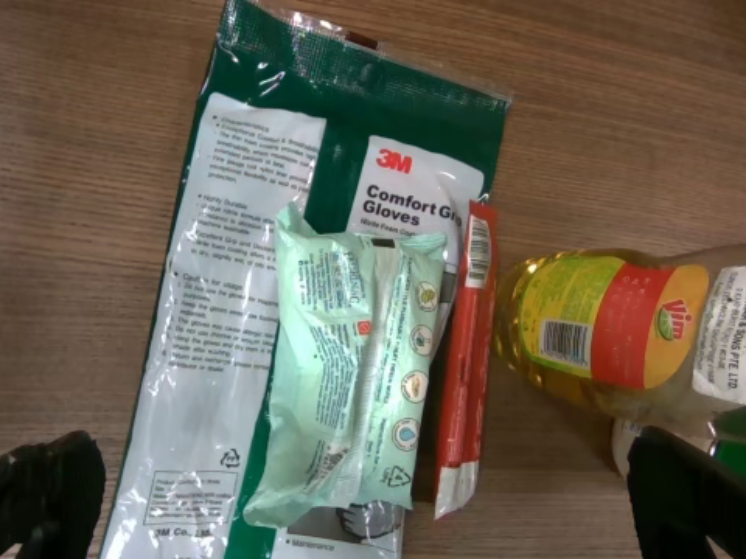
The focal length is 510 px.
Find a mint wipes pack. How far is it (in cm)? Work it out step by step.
Position in the image: (359, 280)
Edges: (331, 505), (361, 234)
Size in the image = √((361 - 331)² + (505 - 234)²) = 273 px
Real size ≈ 10.6 cm
Distance from the camera = focal length · real size / size in the image = 510 · 10.6 / 273 = 19.8 cm
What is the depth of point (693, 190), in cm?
28.4
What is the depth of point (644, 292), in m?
0.170
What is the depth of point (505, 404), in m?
0.258
